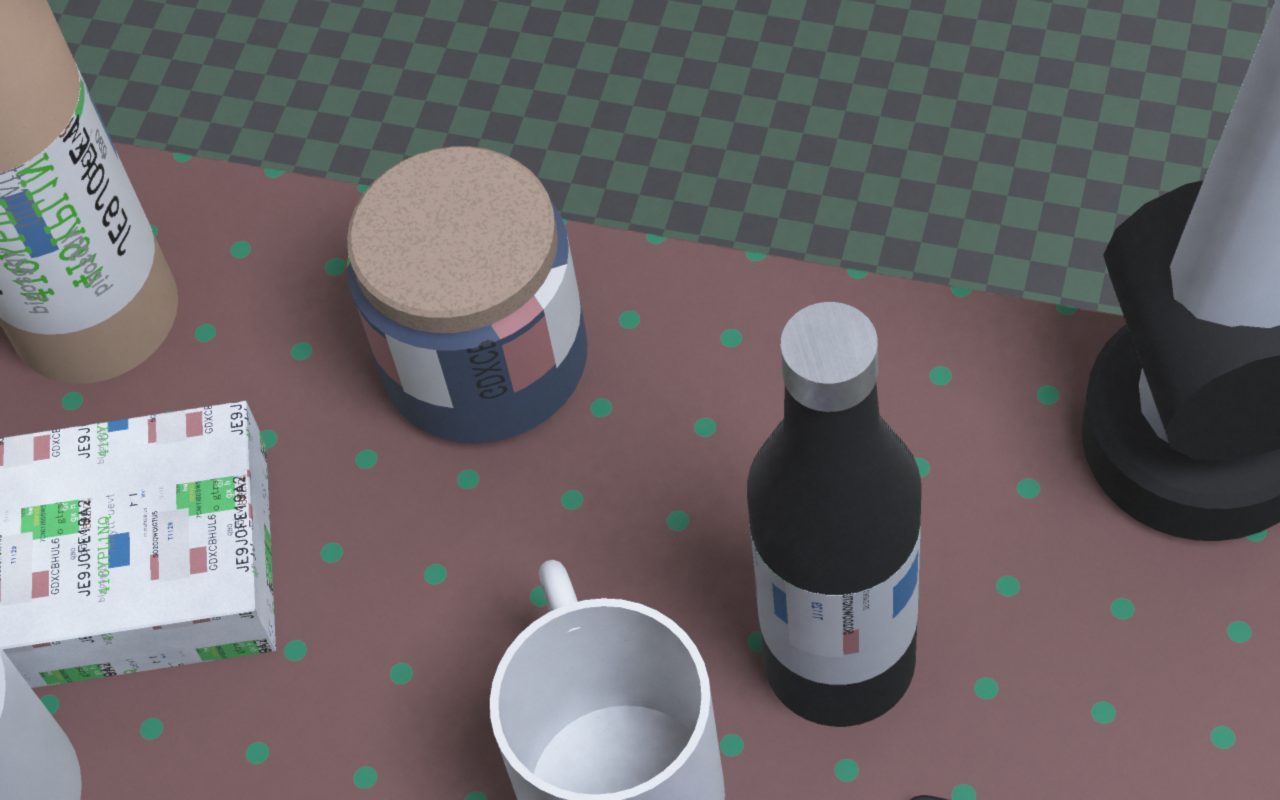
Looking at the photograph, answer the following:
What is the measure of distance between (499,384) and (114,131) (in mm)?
1031

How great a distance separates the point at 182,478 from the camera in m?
0.947

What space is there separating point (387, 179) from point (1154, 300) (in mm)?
305

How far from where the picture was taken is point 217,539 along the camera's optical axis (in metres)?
0.931

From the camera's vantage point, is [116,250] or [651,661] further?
[116,250]

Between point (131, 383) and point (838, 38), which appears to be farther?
point (838, 38)

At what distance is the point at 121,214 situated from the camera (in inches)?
37.92

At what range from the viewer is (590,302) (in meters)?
1.021

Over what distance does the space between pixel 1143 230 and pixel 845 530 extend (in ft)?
0.611

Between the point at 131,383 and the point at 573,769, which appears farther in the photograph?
the point at 131,383

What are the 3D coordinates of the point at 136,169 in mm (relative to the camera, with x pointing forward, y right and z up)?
(1081, -232, 106)

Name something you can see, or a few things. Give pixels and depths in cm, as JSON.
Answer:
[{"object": "jar", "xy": [467, 294], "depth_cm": 90.9}]

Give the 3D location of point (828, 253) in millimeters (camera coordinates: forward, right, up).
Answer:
(1766, 142, 110)

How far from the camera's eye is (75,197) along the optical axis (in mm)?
928

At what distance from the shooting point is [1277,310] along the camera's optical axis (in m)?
0.827

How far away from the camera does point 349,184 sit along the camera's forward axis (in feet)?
3.495

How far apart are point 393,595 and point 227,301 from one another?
0.557 feet

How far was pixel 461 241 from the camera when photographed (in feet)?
3.024
